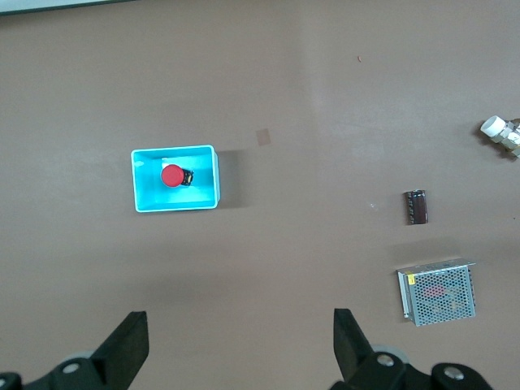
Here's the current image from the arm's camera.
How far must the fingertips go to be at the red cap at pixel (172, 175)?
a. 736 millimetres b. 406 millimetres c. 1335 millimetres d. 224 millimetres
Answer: b
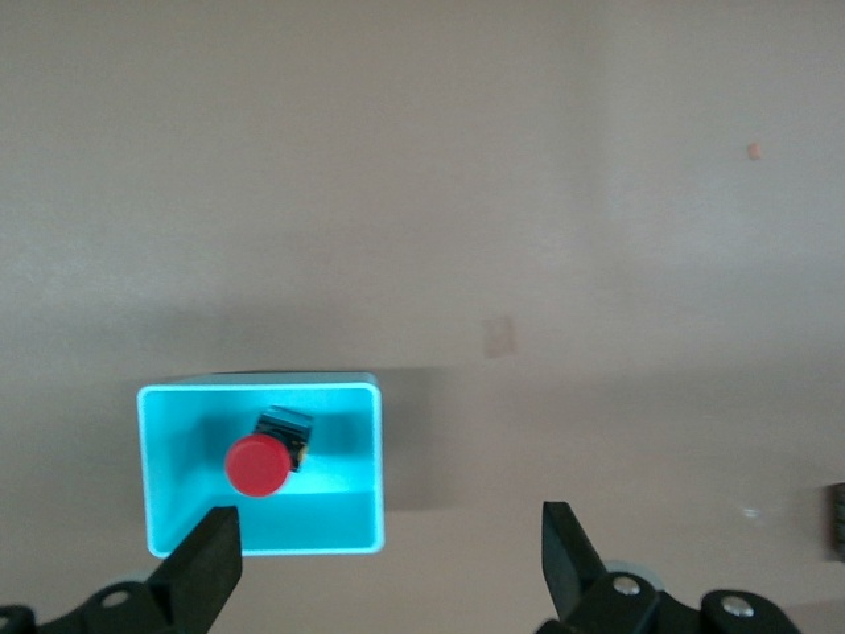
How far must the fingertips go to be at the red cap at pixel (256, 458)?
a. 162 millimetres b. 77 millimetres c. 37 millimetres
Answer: a
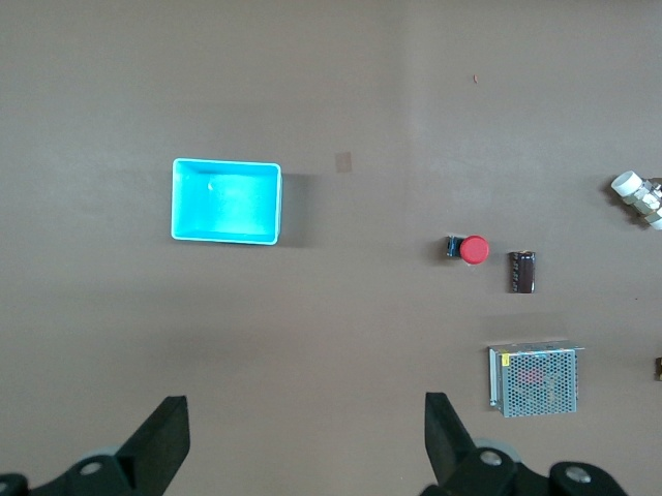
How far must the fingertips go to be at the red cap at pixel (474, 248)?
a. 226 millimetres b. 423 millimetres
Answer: b
